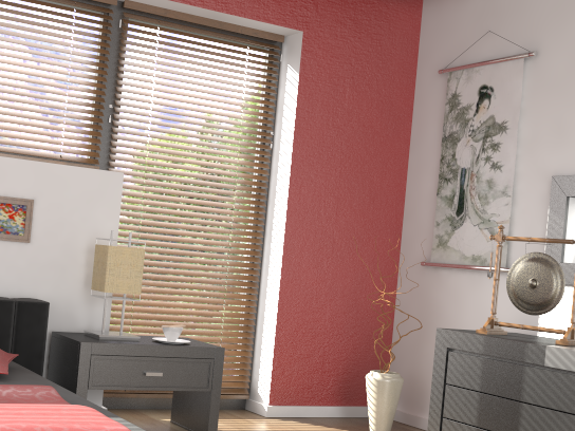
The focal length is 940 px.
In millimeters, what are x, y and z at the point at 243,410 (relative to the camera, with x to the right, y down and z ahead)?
(-244, 1085, 5179)

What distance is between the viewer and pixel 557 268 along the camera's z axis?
13.5ft

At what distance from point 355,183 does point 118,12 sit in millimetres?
1611

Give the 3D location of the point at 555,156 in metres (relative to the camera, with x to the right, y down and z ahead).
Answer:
(1.28, -0.28, 4.61)

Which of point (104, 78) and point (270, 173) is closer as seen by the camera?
point (104, 78)

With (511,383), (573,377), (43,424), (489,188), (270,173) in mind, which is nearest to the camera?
(43,424)

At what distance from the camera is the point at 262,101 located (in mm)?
5226

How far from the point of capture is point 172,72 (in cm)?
493

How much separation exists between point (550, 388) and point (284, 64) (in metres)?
2.39

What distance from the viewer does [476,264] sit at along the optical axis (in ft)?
16.3

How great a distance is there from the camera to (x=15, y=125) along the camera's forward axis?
14.9 feet

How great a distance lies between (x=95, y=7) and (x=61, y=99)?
1.65 ft

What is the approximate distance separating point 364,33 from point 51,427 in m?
3.54

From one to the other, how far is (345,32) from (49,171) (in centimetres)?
192

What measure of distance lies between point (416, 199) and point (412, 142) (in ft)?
1.13

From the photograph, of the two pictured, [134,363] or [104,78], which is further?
[104,78]

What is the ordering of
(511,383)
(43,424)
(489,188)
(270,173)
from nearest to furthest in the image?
(43,424) < (511,383) < (489,188) < (270,173)

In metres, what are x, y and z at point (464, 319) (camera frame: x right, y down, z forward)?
(0.93, 0.55, 5.01)

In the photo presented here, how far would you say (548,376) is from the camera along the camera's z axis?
149 inches

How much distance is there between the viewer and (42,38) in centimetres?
457

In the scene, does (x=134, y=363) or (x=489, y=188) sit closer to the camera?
(x=134, y=363)

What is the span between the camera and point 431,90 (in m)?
5.44

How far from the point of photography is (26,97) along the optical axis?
15.0 ft
